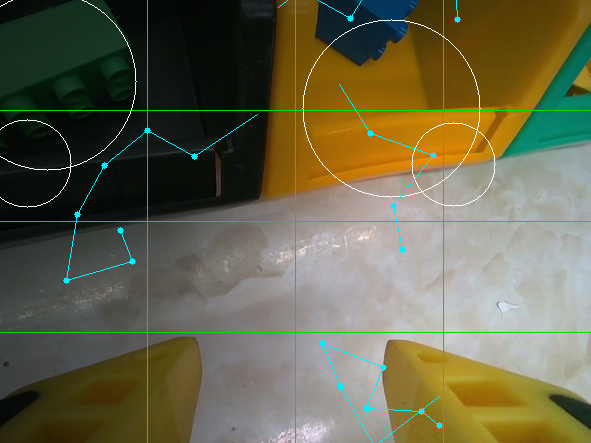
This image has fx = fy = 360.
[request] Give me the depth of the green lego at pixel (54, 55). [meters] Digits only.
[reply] 0.111
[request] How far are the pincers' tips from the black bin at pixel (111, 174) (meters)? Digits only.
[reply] 0.074
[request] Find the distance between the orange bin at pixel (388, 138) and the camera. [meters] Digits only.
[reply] 0.139
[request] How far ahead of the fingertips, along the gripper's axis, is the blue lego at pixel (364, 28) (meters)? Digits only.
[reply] 0.113
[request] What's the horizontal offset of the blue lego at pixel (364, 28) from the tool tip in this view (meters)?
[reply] 0.031 right
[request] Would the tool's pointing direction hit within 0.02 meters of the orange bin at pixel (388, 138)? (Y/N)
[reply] N
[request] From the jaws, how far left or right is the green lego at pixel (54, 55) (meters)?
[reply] 0.074 left
